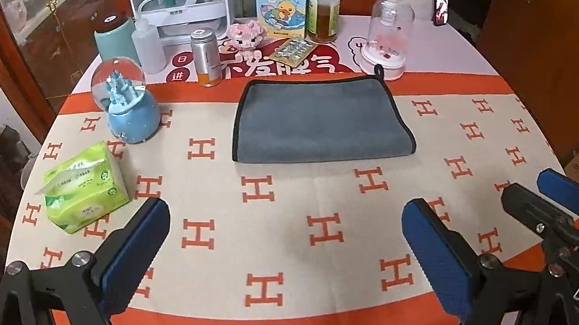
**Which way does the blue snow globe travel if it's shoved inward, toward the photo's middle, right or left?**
Right

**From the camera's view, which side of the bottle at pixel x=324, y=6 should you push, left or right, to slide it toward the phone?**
Left

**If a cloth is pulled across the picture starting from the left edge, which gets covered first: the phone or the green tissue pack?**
The green tissue pack

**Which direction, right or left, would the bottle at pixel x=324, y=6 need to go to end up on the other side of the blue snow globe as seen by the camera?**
Left

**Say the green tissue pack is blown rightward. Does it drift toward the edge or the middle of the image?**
The middle

